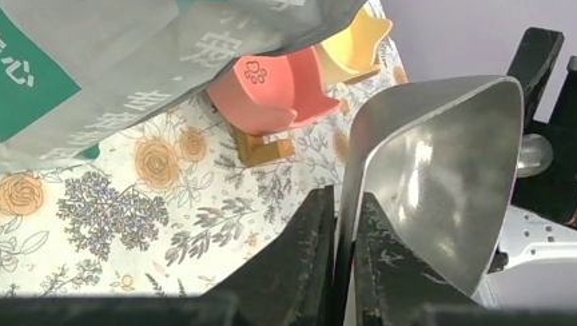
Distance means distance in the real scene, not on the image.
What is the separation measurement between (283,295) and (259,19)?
17.8 centimetres

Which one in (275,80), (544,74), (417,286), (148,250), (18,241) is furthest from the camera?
(275,80)

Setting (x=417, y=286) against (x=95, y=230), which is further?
(x=95, y=230)

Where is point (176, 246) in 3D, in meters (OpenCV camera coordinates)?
(-0.082, 0.062, 0.448)

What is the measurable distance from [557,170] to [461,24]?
0.564m

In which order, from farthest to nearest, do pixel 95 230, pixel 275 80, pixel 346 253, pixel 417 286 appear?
pixel 275 80 > pixel 95 230 > pixel 346 253 > pixel 417 286

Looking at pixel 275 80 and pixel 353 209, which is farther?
pixel 275 80

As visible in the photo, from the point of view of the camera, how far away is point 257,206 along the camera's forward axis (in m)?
0.526

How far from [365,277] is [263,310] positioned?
0.020 metres

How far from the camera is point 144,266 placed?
424 millimetres

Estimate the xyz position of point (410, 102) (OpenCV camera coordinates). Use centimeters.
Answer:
(3.3, -1.6, 15.1)

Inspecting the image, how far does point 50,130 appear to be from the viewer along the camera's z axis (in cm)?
30.5

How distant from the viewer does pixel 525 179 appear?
0.991 ft

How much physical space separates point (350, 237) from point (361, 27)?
58.8cm

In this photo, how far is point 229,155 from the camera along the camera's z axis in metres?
0.514

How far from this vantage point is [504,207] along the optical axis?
0.683ft

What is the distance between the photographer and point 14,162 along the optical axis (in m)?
0.342

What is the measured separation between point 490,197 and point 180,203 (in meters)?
0.298

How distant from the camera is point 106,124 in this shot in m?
0.310

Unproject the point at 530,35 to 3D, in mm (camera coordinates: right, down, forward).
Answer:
(141, -74, 317)

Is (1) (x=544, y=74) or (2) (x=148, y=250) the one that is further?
(2) (x=148, y=250)

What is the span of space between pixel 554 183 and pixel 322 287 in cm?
24.5

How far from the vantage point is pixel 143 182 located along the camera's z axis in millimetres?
440
